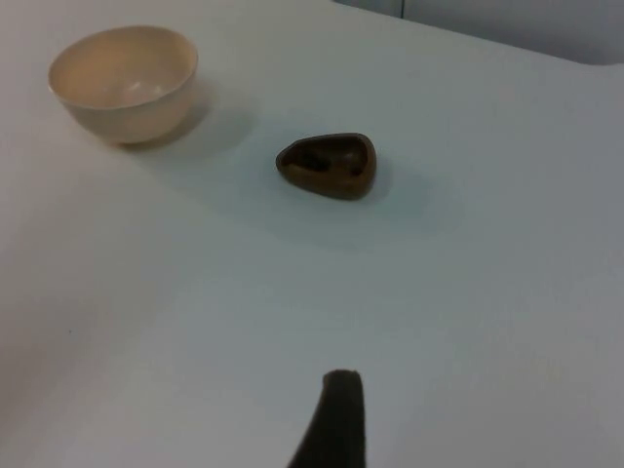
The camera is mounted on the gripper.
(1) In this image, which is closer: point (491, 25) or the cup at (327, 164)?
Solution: The cup at (327, 164).
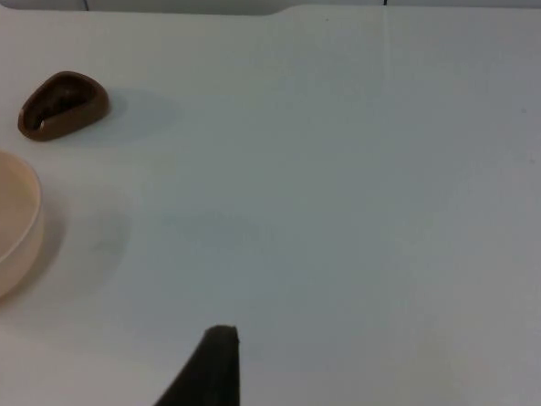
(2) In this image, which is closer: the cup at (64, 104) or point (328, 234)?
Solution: Point (328, 234).
